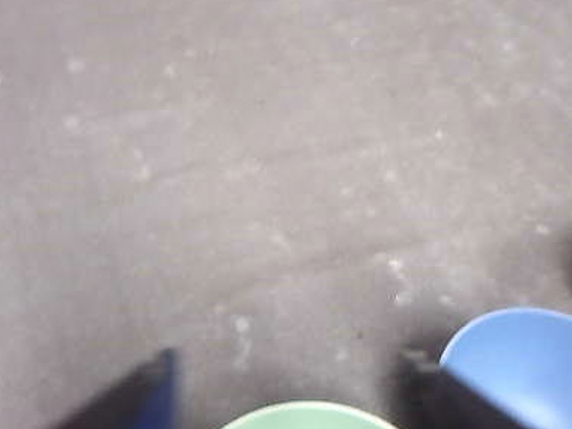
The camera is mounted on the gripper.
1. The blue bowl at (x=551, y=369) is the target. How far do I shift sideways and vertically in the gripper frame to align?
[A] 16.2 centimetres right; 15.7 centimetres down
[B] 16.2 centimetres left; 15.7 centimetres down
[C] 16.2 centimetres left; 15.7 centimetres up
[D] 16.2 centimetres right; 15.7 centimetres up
[A]
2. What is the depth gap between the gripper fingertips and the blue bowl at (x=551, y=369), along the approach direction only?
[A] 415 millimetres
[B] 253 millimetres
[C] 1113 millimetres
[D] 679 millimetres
[B]
